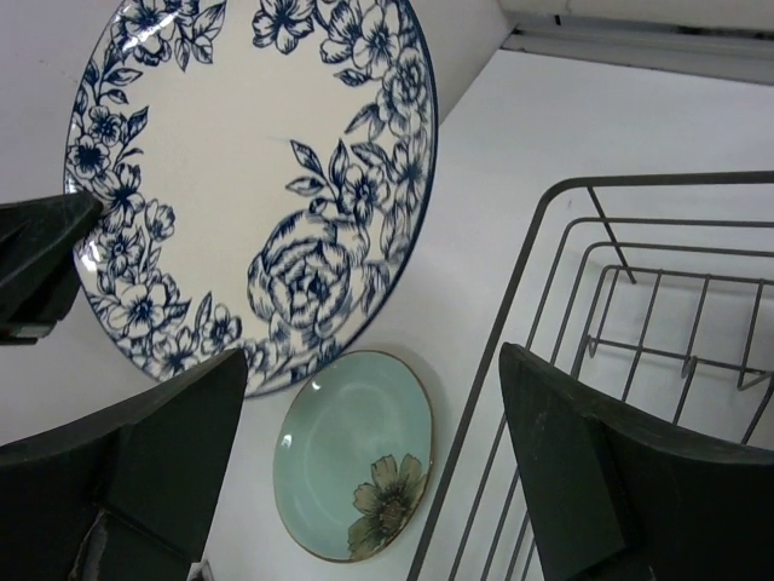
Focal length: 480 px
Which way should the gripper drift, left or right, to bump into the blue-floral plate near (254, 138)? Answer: left
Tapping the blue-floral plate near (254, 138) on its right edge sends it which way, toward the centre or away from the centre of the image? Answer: away from the centre
